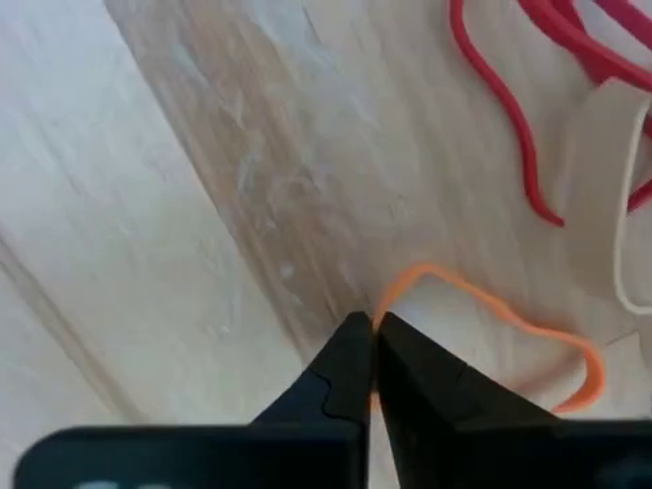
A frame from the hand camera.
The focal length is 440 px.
Input: what is distance of point (155, 121) to the camera
Output: Approximately 9.0 centimeters
Input: At what distance from the camera does point (192, 169) appear?
Output: Approximately 9.3 centimeters
Input: From where this photo was taken, how far away is point (193, 444)?
Output: Approximately 3.4 centimeters
